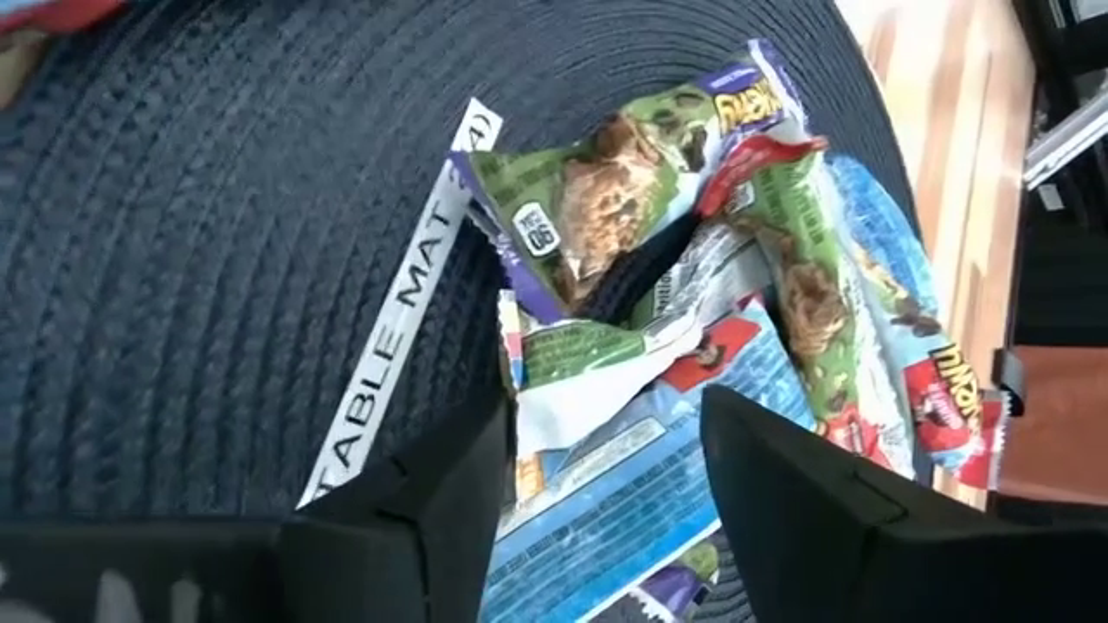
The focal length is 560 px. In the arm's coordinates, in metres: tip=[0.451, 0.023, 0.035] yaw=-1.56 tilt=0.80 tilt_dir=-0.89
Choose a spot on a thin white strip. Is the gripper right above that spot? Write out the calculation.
Thin white strip: at (364, 405)
Spot straight below the gripper: (591, 414)
Error right in the image ~ -0.036 m
Error up in the image ~ 0.001 m
Image right, in the arm's axes = (cos(yaw), sin(yaw)) = (cos(-1.56), sin(-1.56)) = (0.011, -1.000)
Image up, in the arm's axes = (-sin(yaw), cos(yaw)) = (1.000, 0.011)
Move = error right * image right + error up * image up = -0.036 * (0.011, -1.000) + 0.001 * (1.000, 0.011) = (0.001, 0.036) m
Goal = tip + move = (0.451, 0.023) + (0.001, 0.036) = (0.452, 0.059) m
Distance to move = sqrt(0.001**2 + 0.036**2) = 0.036 m
Lined up (within 0.02 m)? 0.036 >= 0.02, so no
